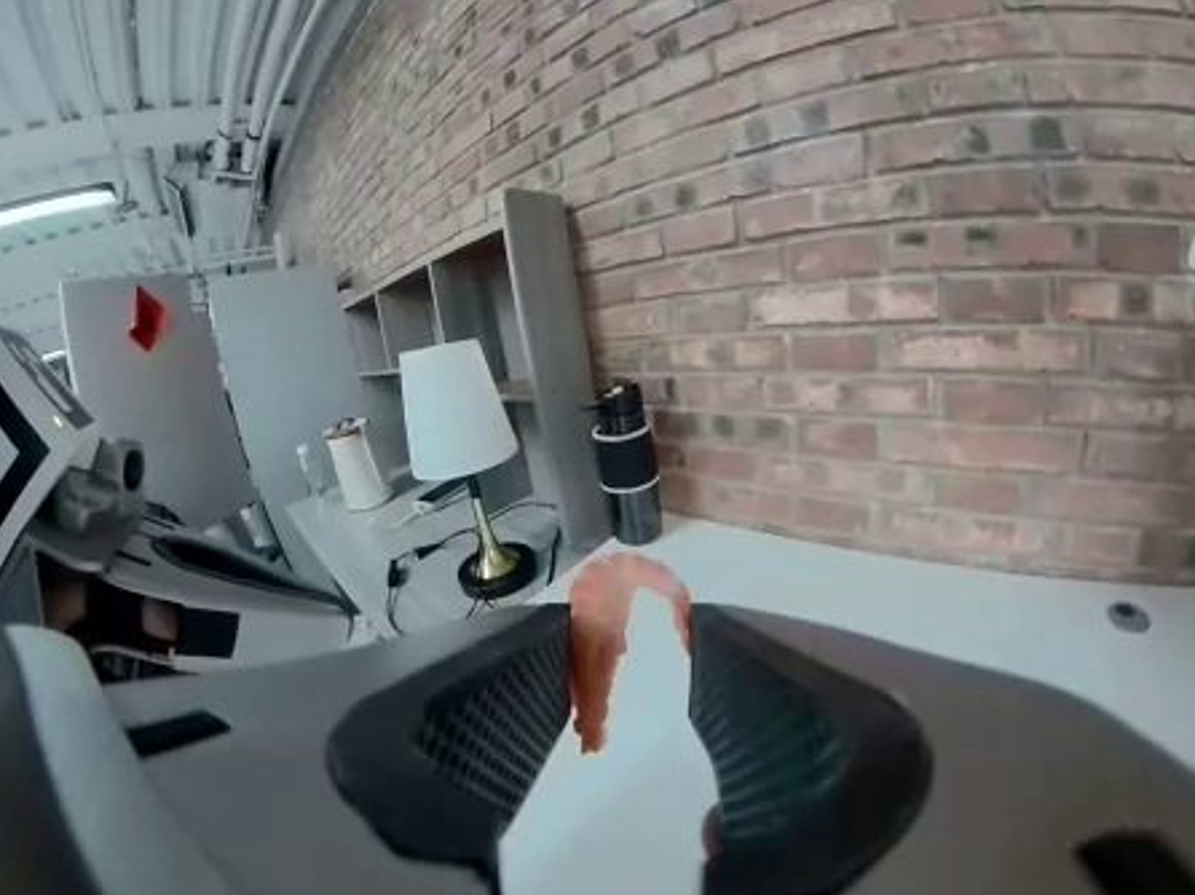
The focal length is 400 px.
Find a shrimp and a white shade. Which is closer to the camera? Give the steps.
Shrimp: at (601, 598), depth ~ 11.8 cm
White shade: at (451, 408), depth ~ 51.1 cm
Comparison: 11.8 < 51.1
Closer to the camera: shrimp
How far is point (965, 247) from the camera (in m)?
0.345
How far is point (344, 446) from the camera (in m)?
0.909
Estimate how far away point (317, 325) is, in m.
1.299
